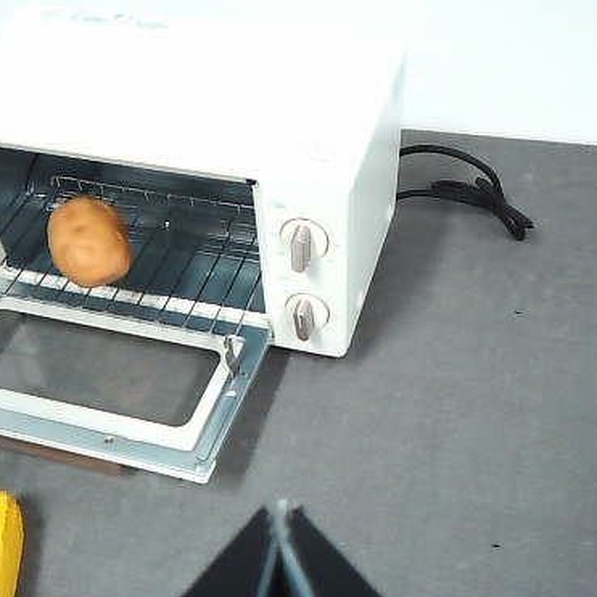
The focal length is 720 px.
The potato — how wide is it in reality? -> 6.0 centimeters
I want to know how far the oven is from the camera. -> 51.8 centimeters
Give the depth of the potato relative to the camera. -> 56.1 centimeters
